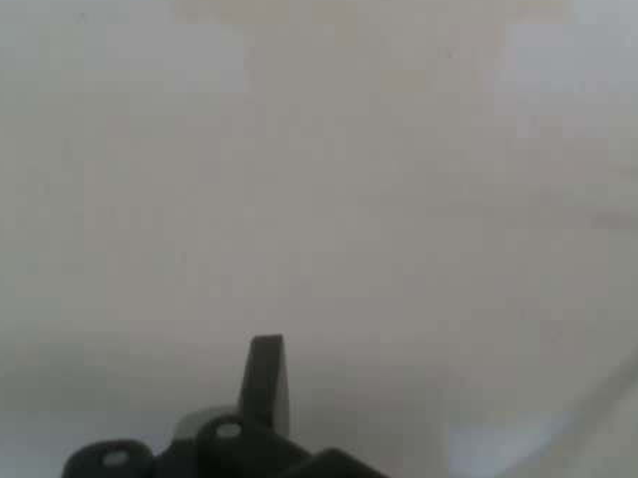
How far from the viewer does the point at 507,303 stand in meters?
0.371

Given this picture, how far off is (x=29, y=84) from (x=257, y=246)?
0.402 feet

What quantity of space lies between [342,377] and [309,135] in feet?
0.352

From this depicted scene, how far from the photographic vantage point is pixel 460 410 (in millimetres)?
378

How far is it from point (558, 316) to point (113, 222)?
0.647 ft

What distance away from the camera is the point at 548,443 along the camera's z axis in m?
0.377

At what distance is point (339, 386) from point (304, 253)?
0.061 metres

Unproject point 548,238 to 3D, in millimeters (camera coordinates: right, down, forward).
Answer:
(97, 0, 367)

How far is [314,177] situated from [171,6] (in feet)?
0.314

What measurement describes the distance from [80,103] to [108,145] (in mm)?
22

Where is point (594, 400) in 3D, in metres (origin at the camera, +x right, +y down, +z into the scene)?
(0.117, 0.069, 0.373)

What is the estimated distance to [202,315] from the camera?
1.254 feet

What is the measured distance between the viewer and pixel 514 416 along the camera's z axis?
0.377 metres

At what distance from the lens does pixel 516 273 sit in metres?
0.370

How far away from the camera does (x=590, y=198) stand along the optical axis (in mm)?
363

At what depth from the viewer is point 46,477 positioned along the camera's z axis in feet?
1.301

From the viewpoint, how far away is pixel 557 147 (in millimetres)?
362

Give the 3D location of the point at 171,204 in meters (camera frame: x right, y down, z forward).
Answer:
(-0.065, -0.015, 0.377)
